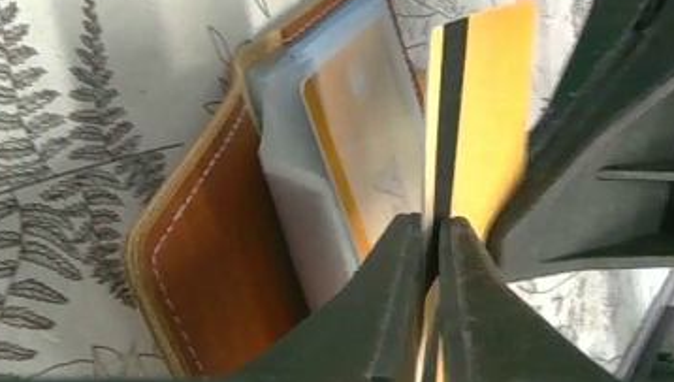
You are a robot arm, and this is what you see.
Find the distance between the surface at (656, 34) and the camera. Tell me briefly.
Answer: The camera is 18.9 centimeters from the surface at (656, 34).
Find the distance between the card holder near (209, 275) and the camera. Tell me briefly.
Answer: The camera is 16.5 centimeters from the card holder near (209, 275).
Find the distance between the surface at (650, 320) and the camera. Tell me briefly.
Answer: The camera is 54.0 centimeters from the surface at (650, 320).
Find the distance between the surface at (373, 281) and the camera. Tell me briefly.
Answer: The camera is 10.9 centimeters from the surface at (373, 281).
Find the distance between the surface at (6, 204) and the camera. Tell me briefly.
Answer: The camera is 14.2 centimeters from the surface at (6, 204).
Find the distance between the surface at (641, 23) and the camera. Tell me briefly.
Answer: The camera is 19.6 centimeters from the surface at (641, 23).
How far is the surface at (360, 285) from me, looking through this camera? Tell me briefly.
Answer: It's about 10.8 centimeters away.
